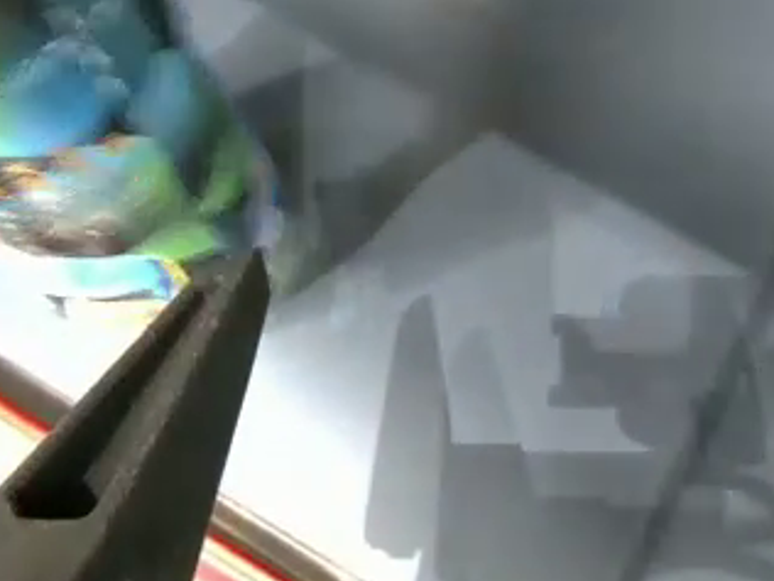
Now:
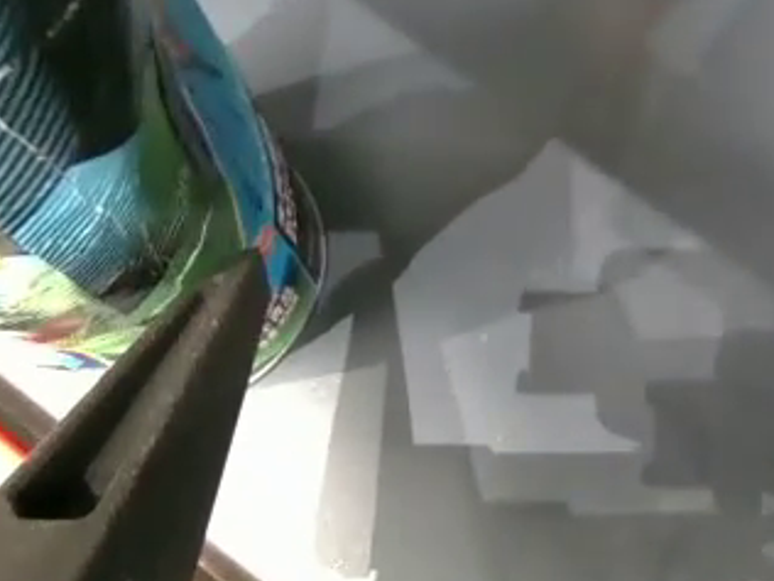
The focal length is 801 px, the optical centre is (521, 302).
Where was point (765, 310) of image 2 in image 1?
[574, 190]
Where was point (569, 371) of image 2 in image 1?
[405, 254]
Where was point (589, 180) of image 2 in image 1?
[417, 100]
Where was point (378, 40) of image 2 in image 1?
[232, 6]
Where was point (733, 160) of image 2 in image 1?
[542, 73]
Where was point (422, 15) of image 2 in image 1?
out of view
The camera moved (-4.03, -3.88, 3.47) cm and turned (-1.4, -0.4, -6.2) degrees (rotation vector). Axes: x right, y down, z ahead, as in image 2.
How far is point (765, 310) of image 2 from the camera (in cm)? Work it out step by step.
In image 1: (574, 190)
Lens distortion: small
Without the rotation = (574, 190) rotated by (1.4, 0.4, 6.2) degrees = (593, 177)
Parallax in x = 593 − 765 = -172 px
Pixels from centre = 593 − 521 = 72 px
Depth = (focal length × move right − pixels from centre × move ahead) / parallax = (801 × (-4.03) − 72 × 3.47) / (-172) = (-3228.03 − 249.84) / (-172) = -3477.87 / (-172) = 20.2 cm
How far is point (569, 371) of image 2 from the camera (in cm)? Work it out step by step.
In image 1: (405, 254)
Lens distortion: small
Without the rotation = (405, 254) rotated by (1.4, 0.4, 6.2) degrees = (417, 222)
Parallax in x = 417 − 569 = -152 px
Pixels from centre = 417 − 521 = -104 px
Depth = (focal length × move right − pixels from centre × move ahead) / parallax = (801 × (-4.03) − (-104) × 3.47) / (-152) = (-3228.03 − (-360.88)) / (-152) = -2867.15 / (-152) = 18.9 cm
